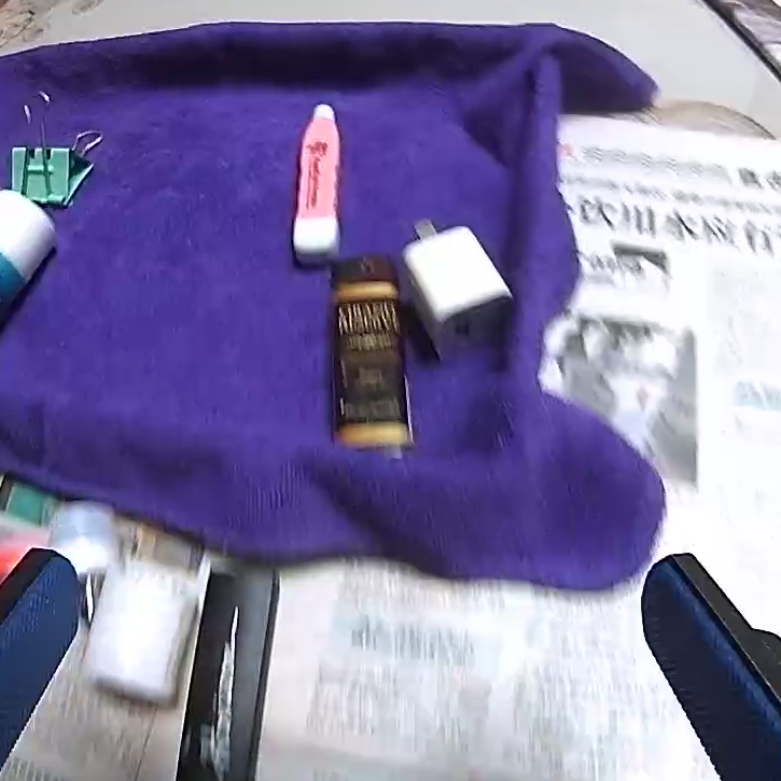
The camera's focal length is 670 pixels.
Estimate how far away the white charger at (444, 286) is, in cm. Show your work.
Real span ≈ 2.8 cm
Edge pixels: (412, 304), (492, 261)
Span in pixels = √((492 - 412)² + (304 - 261)²) = 91 px
Depth = focal length × real span / span in pixels = 670 × 2.8 / 91 = 20.6 cm
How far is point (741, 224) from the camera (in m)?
0.23
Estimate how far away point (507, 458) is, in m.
0.16
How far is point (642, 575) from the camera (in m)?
0.17
